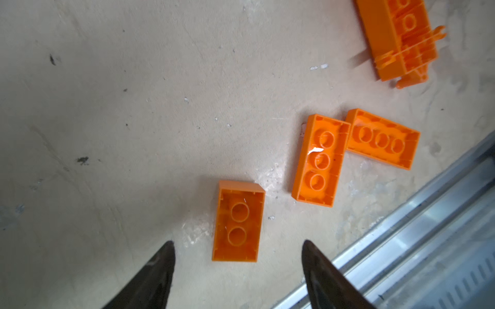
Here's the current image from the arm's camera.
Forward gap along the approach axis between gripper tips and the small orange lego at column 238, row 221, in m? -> About 0.025m along the axis.
